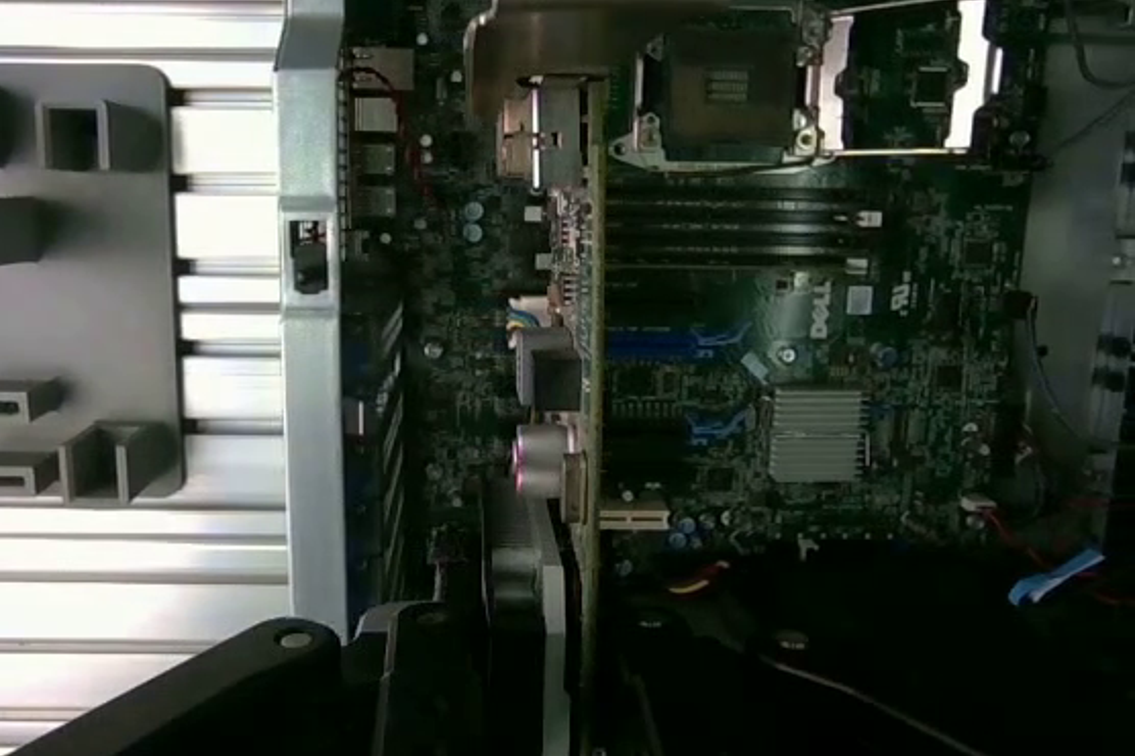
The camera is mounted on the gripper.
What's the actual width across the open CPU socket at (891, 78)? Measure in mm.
71 mm
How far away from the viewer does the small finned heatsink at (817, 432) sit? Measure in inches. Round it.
15 in
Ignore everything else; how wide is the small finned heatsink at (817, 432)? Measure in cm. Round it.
4 cm
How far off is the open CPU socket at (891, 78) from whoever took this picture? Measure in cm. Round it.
36 cm
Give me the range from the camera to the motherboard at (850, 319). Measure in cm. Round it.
37 cm
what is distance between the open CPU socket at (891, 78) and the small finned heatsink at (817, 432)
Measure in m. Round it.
0.16 m
